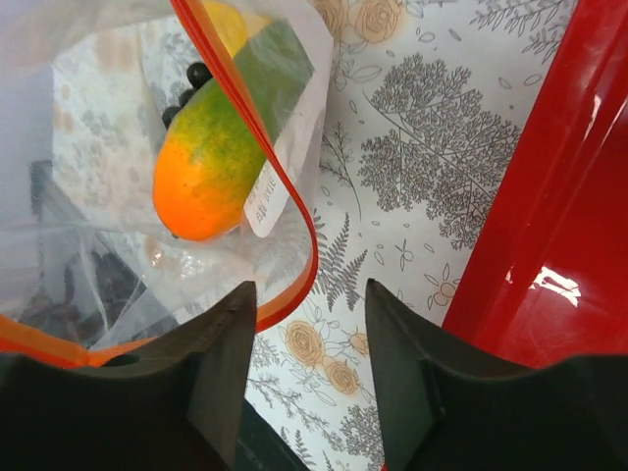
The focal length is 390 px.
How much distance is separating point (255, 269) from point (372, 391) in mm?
136

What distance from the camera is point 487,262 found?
139 millimetres

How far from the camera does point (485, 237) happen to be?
0.450 ft

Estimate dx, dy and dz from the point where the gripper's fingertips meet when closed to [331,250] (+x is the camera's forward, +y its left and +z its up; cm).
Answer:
(13.0, -1.4, 1.1)

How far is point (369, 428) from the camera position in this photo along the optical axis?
0.296 meters

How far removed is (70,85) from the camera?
0.463 meters

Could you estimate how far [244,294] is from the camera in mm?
125

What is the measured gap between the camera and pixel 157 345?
8.5 cm

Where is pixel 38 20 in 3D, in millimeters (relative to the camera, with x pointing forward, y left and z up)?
(458, 331, 264)

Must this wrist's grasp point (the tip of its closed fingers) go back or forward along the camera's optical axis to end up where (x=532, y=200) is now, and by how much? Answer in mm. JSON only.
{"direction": "back", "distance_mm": 23}

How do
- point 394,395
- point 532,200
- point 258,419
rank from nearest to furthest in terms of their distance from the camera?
point 394,395, point 532,200, point 258,419

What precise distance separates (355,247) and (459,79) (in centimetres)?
12.0

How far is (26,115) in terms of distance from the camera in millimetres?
522

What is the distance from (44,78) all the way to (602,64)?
615mm

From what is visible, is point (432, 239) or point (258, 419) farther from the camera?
point (258, 419)

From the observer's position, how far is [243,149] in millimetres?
180

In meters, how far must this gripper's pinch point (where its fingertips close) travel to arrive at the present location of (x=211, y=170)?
0.074

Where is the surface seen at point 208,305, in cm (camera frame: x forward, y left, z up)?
(38.8, 10.7, -6.6)

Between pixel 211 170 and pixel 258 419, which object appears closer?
pixel 211 170

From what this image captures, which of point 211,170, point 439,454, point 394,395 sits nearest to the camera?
point 439,454

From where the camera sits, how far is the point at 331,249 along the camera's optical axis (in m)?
0.279

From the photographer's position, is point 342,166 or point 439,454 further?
point 342,166

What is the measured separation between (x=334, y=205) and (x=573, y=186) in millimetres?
140

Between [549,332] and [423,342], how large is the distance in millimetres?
152

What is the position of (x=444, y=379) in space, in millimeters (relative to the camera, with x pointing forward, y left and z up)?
(62, -21, -23)

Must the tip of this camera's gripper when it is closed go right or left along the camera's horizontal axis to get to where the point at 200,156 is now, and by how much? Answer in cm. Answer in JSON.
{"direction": "left", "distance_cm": 5.1}

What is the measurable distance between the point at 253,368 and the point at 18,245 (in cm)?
48.0
